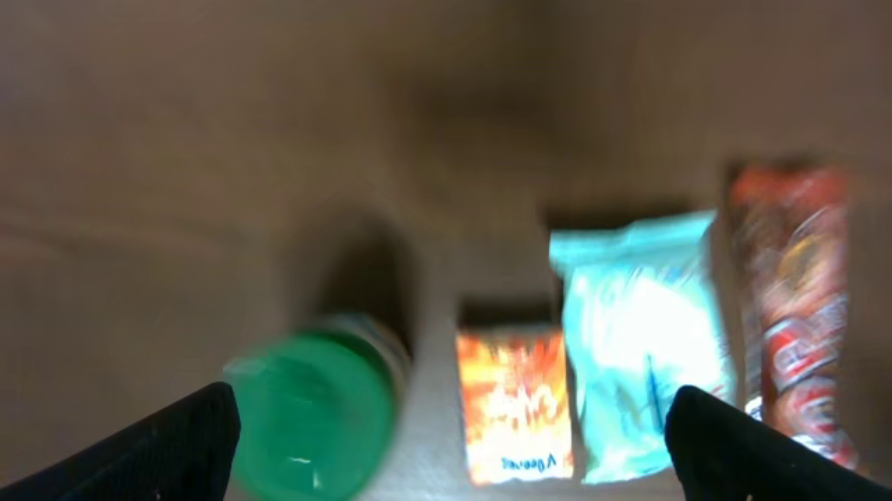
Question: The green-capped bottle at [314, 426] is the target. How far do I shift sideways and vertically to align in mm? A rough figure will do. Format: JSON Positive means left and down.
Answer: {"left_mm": 48, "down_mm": 56}

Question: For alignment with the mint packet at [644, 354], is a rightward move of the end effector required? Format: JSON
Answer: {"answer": true}

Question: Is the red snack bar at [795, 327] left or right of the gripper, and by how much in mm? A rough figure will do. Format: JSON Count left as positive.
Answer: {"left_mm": -173}

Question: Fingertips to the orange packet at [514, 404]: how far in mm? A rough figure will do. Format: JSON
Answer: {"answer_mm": 131}

